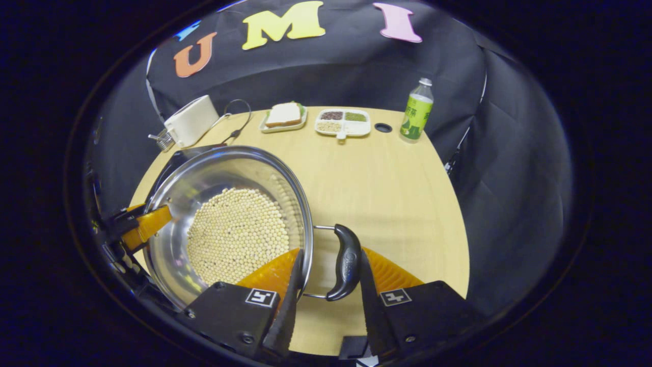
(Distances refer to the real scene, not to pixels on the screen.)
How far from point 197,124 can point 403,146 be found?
73.4 centimetres

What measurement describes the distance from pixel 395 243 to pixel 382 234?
27 millimetres

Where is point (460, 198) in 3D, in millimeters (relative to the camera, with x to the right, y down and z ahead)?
(735, 69, 688)

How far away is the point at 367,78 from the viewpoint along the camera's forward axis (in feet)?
1.700

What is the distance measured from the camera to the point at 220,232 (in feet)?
0.655

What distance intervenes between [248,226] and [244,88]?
2.416 ft

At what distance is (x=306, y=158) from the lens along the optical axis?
0.379 metres

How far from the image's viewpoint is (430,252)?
216 mm

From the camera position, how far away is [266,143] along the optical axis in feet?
1.401

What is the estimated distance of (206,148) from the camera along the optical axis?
1.139 feet

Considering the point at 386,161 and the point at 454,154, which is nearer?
the point at 386,161

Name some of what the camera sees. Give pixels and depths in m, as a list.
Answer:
- pot (204,168): 0.201 m
- wooden table (387,188): 0.306 m

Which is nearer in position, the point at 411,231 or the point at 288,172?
the point at 288,172

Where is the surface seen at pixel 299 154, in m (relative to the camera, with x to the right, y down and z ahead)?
(-0.068, -0.091, 0.389)

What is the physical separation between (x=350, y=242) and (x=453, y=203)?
0.283 metres

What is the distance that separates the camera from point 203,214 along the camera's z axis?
21.4 cm

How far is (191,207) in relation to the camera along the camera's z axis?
8.19 inches

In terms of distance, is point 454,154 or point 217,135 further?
point 454,154
